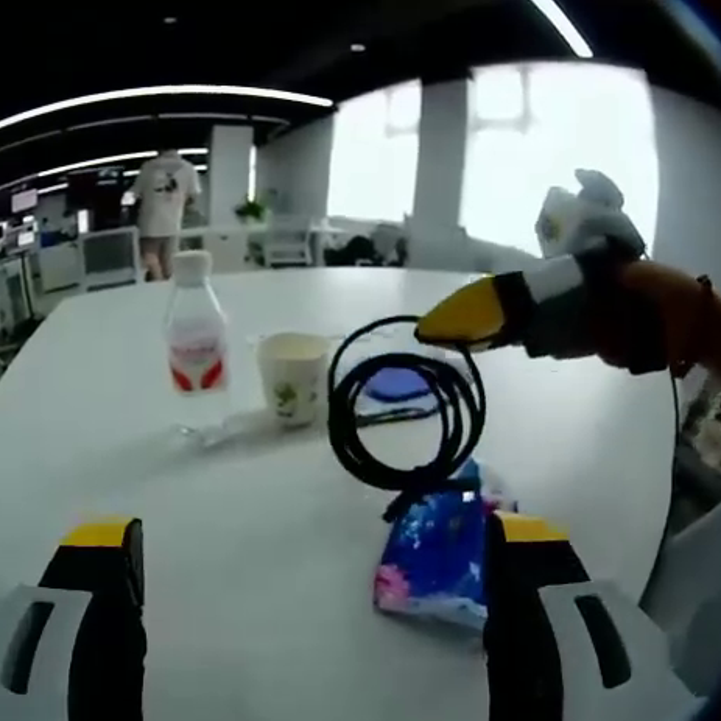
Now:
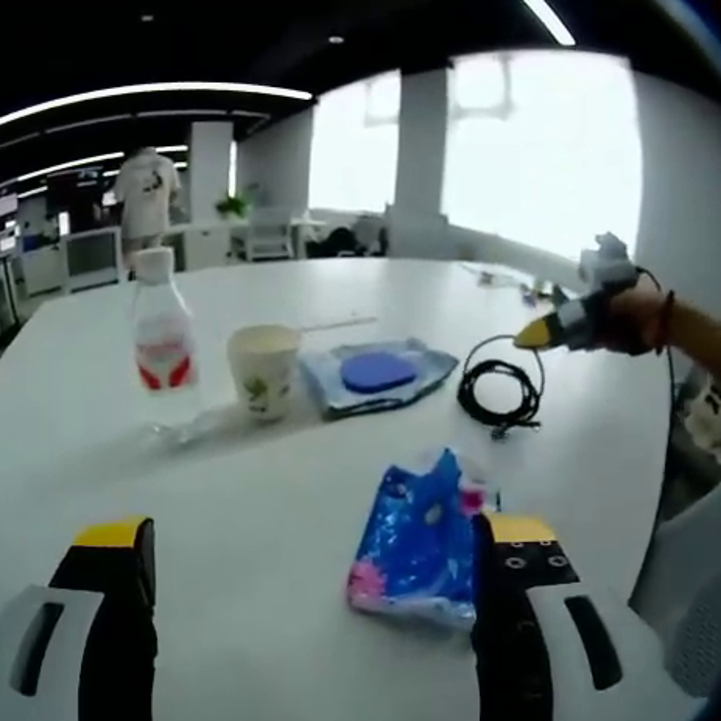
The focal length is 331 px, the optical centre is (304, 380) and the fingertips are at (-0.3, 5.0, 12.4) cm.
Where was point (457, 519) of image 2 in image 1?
[478, 526]
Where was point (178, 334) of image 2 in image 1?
[213, 337]
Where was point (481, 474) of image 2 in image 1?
[502, 484]
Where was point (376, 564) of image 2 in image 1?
[400, 567]
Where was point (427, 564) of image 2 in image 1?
[450, 567]
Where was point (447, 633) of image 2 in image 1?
[468, 633]
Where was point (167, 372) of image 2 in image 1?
[199, 375]
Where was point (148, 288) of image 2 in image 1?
[184, 291]
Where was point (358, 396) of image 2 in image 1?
[383, 404]
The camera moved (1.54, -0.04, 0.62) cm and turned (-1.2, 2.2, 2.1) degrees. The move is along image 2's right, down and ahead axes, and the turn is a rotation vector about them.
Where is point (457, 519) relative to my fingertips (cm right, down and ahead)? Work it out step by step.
Match in image 1: (478, 526)
Lens distortion: too large to triangulate
Estimated depth: about 20.7 cm
Right of the camera: about 11.1 cm
Down from the camera: about 10.1 cm
From the fingertips = (right, down, depth) - fingertips = (11.1, 10.1, 20.7) - (-0.3, 5.0, 12.4) = (11.4, 5.1, 8.3) cm
Between the fingers? no
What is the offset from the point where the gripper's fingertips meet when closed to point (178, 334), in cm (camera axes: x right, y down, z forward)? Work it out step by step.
Match in image 1: (213, 337)
Lens distortion: too large to triangulate
Estimated depth: about 24.9 cm
Right of the camera: about -10.1 cm
Down from the camera: about -3.7 cm
From the fingertips = (right, down, depth) - fingertips = (-10.1, -3.7, 24.9) - (-0.3, 5.0, 12.4) = (-9.8, -8.7, 12.5) cm
Between the fingers? no
